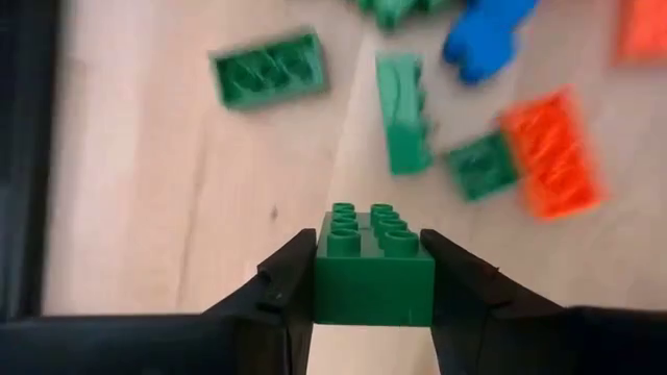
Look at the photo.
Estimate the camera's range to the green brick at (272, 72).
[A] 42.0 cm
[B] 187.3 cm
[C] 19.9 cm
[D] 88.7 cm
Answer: [C] 19.9 cm
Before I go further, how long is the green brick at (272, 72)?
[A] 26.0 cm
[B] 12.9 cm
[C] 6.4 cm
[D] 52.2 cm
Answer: [C] 6.4 cm
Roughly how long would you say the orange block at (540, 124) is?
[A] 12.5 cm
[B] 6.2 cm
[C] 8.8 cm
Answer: [B] 6.2 cm
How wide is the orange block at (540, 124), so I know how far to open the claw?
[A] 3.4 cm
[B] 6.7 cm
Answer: [A] 3.4 cm
